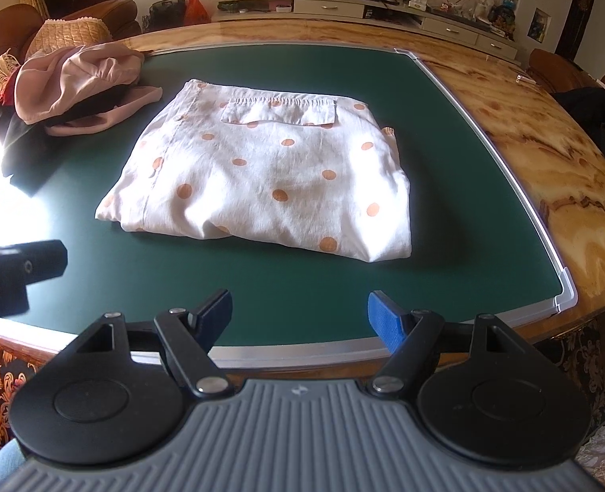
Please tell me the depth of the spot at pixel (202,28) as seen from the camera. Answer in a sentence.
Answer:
In this image, the depth of the spot at pixel (202,28) is roughly 24.6 inches.
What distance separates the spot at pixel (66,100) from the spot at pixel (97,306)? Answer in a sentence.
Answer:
The segment joining the spot at pixel (66,100) and the spot at pixel (97,306) has a length of 11.7 inches.
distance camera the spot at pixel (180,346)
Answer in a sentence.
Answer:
The estimated depth of the spot at pixel (180,346) from the camera is 2.9 inches.
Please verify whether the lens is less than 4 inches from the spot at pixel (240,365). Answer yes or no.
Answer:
No.
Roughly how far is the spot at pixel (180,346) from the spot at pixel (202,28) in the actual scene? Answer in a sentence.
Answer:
The 3D distance between the spot at pixel (180,346) and the spot at pixel (202,28) comes to 34.0 inches.
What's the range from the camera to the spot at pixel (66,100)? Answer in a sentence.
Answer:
The spot at pixel (66,100) sits 10.7 inches from the camera.
